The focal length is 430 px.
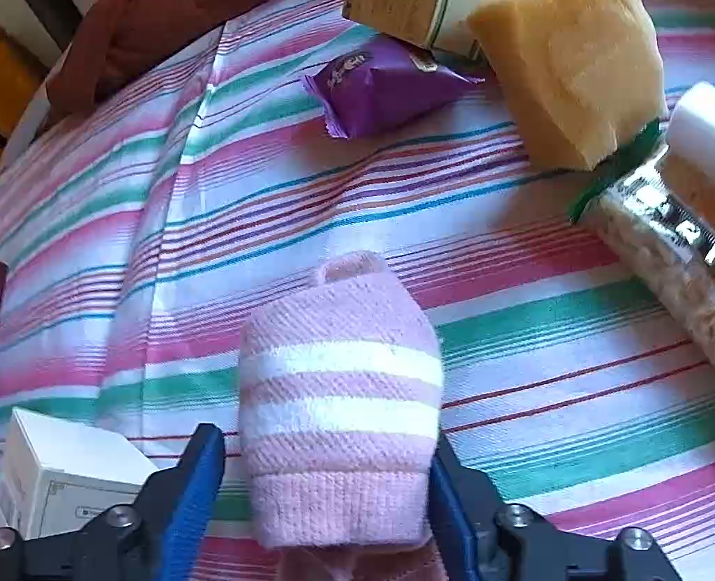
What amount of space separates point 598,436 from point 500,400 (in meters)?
0.032

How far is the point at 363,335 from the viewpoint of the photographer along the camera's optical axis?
98mm

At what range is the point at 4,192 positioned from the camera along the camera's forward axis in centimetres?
39.5

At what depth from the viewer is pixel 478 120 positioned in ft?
0.526

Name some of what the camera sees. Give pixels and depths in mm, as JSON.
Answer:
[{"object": "small carton", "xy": [409, 6], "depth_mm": 148}, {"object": "yellow sponge", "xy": [570, 62], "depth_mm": 100}, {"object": "purple snack packet", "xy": [381, 86], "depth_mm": 151}, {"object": "pink striped sock", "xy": [340, 411], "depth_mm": 90}]

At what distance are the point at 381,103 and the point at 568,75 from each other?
74mm

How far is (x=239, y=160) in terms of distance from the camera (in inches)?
7.76

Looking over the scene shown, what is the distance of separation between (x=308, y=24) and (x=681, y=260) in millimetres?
244

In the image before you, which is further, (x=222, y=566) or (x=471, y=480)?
(x=222, y=566)

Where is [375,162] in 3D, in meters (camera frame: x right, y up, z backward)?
(0.008, 0.051, -0.167)

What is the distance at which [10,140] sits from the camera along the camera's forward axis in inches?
22.70

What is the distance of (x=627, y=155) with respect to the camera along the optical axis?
0.381ft

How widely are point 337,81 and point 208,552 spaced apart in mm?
183

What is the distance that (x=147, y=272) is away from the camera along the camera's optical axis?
187mm

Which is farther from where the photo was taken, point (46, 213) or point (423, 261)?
point (46, 213)

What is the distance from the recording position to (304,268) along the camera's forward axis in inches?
6.16

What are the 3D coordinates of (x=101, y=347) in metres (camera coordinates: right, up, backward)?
(-0.135, -0.029, -0.198)

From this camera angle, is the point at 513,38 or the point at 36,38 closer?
the point at 513,38
